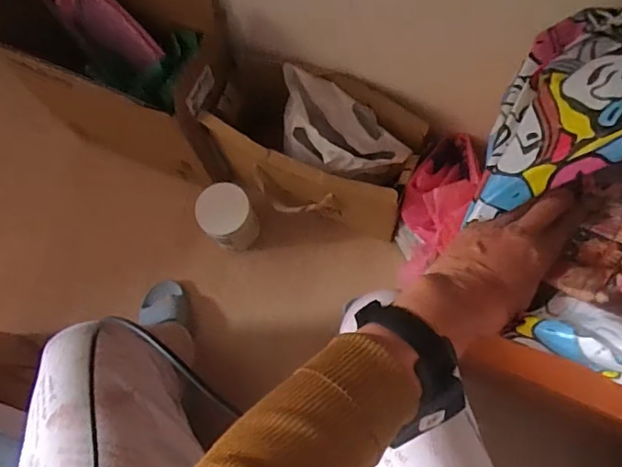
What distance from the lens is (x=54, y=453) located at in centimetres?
43.5

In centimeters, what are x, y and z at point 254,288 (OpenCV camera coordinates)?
(-11.6, 11.4, 105.9)

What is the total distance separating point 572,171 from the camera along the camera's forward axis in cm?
39.0

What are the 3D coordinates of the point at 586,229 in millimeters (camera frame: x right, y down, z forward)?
(228, -3, 414)

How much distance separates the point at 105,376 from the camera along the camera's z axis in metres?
0.472

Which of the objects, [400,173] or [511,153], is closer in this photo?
[511,153]

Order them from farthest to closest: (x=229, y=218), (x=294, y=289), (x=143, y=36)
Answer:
(x=294, y=289)
(x=229, y=218)
(x=143, y=36)

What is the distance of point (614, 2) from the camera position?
1.586 ft

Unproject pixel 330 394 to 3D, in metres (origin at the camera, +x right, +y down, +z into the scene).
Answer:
(0.011, 0.091, 0.288)

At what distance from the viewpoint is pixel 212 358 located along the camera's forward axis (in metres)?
1.011

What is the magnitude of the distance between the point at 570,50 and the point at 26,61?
912 mm

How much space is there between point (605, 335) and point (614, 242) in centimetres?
10.4

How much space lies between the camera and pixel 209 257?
1072 mm

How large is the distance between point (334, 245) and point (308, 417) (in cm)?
83.2

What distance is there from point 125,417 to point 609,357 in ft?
1.276

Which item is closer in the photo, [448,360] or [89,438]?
[448,360]

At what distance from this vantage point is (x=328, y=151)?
790 millimetres

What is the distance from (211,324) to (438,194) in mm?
523

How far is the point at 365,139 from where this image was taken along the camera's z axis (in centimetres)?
87.5

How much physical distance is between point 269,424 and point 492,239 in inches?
9.23

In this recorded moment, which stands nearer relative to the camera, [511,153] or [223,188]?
[511,153]

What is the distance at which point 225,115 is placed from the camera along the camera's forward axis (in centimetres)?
89.8

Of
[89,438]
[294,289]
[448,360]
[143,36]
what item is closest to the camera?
[448,360]
